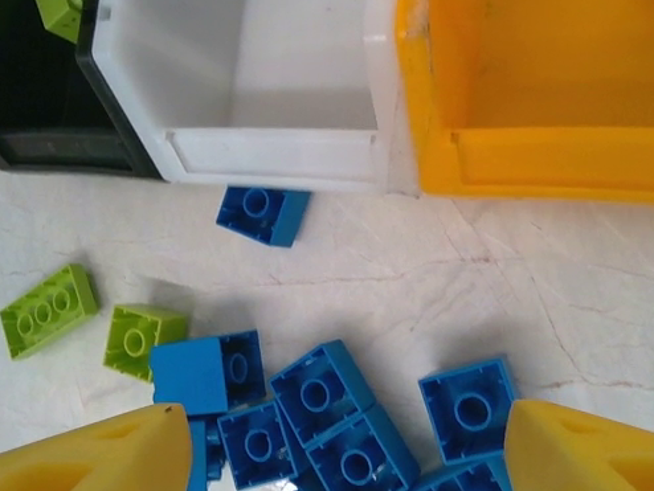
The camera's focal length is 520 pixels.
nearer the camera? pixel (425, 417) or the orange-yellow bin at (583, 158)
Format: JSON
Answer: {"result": "orange-yellow bin at (583, 158)"}
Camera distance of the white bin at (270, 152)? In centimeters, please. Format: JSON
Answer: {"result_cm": 21}
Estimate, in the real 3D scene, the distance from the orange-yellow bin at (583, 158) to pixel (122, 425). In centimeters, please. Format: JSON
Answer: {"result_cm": 15}
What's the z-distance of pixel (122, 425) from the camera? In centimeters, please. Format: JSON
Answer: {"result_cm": 8}
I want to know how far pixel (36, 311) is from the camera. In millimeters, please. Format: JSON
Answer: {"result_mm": 299}
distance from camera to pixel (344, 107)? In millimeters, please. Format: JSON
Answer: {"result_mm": 238}
